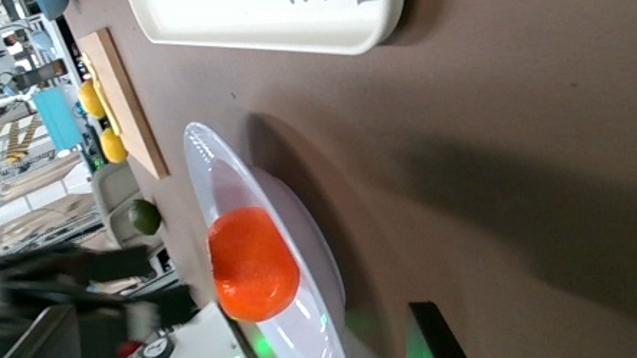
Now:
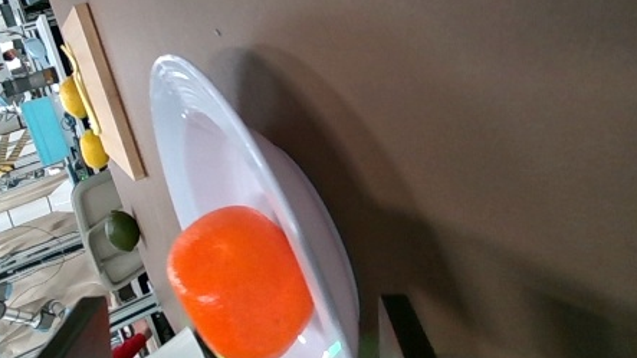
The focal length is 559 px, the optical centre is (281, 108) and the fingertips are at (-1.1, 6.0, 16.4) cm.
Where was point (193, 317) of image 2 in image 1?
[220, 291]
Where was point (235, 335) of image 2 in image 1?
[253, 302]
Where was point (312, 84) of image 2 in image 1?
[302, 146]
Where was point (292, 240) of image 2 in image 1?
[289, 244]
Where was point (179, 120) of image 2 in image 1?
[206, 164]
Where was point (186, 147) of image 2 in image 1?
[212, 180]
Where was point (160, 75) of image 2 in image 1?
[191, 136]
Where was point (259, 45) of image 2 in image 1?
[264, 113]
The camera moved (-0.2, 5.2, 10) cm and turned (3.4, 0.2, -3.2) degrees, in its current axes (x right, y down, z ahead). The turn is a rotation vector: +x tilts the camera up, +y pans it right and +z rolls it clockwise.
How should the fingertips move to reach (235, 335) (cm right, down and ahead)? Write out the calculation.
Same point in image 1: (253, 302)
Lens distortion: too large to triangulate
Depth by eye: about 20.9 cm
Right of the camera = (x - centre x) * depth / focal length = (235 - 281) * 20.9 / 559 = -1.7 cm
Down from the camera = (y - centre y) * depth / focal length = (335 - 108) * 20.9 / 559 = 8.5 cm
From the fingertips = (right, down, depth) - fingertips = (-1.7, 8.5, 20.9) - (-1.1, 6.0, 16.4) = (-0.6, 2.5, 4.5) cm
Between the fingers? no
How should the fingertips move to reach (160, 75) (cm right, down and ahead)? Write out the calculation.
Same point in image 1: (191, 136)
Lens distortion: small
Corrected for the turn = (191, 136) rotated by (-3.4, -0.2, 3.2) degrees = (186, 164)
Disparity in y = 164 - 75 = 89 px
Pixels from centre = 164 - 108 = 56 px
Depth = (focal length * move down - pixels from centre * move ahead) / disparity = (559 * 5.2 - 56 * 10) / 89 = (2906.8 - 560) / 89 = 2346.8 / 89 = 26.4 cm
Right of the camera = (x - centre x) * depth / focal length = (160 - 281) * 26.4 / 559 = -5.7 cm
Down from the camera = (y - centre y) * depth / focal length = (75 - 108) * 26.4 / 559 = -1.6 cm
From the fingertips = (right, down, depth) - fingertips = (-5.7, -1.6, 26.4) - (-1.1, 6.0, 16.4) = (-4.6, -7.6, 10.0) cm
Between the fingers? no
